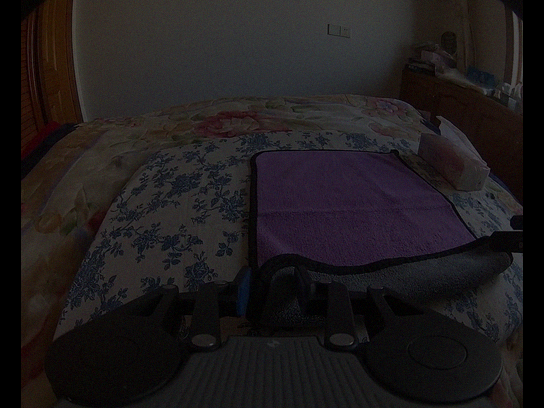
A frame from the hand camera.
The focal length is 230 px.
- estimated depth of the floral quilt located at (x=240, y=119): 25.0 inches.
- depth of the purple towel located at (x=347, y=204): 10.6 inches.
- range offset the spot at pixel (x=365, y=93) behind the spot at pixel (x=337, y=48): 9.0 inches.
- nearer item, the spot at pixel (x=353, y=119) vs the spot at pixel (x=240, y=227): The spot at pixel (x=240, y=227).
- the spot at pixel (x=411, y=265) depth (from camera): 7.2 inches.
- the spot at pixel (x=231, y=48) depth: 47.1 inches.
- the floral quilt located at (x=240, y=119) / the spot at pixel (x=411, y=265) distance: 23.8 inches.
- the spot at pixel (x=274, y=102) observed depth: 29.7 inches.
